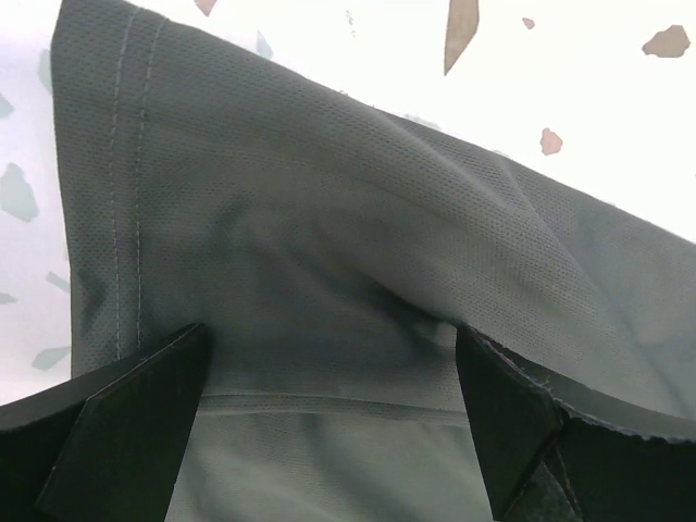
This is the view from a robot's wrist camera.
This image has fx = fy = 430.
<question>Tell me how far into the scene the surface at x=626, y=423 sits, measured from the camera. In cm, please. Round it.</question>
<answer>7 centimeters</answer>
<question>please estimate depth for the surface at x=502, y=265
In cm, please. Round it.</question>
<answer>15 centimeters</answer>
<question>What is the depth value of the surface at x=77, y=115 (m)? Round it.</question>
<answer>0.11 meters</answer>
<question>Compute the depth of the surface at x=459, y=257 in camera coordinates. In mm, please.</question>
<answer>150 millimeters</answer>
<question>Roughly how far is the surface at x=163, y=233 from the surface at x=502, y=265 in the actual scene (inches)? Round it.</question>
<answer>5 inches</answer>
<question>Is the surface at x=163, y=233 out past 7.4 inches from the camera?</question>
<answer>no</answer>
